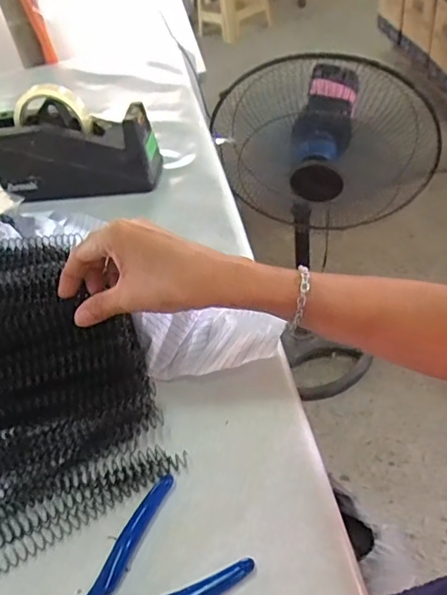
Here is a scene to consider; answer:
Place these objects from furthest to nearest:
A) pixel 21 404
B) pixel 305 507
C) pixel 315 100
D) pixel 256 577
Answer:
pixel 315 100, pixel 21 404, pixel 305 507, pixel 256 577

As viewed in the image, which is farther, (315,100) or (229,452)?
(315,100)

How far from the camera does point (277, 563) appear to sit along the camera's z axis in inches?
12.62

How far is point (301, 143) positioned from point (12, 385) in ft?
2.287

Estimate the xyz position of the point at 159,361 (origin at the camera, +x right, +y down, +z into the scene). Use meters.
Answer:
(-0.055, 0.055, 0.447)

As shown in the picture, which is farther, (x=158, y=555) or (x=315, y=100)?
(x=315, y=100)

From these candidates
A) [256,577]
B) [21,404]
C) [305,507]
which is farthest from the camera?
[21,404]

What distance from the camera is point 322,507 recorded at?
34.6 cm

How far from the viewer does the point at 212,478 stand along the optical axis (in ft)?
1.217

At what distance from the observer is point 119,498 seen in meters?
0.363

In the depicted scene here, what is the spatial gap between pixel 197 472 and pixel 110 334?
12.5 cm

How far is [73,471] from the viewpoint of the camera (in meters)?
0.373

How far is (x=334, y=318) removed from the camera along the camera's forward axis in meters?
0.366

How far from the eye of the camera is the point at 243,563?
316mm

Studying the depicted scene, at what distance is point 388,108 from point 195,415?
2.231 ft

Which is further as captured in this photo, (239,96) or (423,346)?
(239,96)

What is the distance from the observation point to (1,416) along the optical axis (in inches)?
15.03

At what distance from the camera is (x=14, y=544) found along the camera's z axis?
349 millimetres

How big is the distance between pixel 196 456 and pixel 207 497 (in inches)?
1.37

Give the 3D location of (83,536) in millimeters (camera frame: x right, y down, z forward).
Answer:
(-96, 163, 348)

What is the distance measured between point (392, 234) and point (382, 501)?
890 mm

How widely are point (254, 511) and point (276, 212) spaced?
0.829 meters

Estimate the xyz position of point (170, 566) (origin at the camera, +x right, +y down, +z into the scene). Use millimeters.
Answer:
(-34, 175, 328)
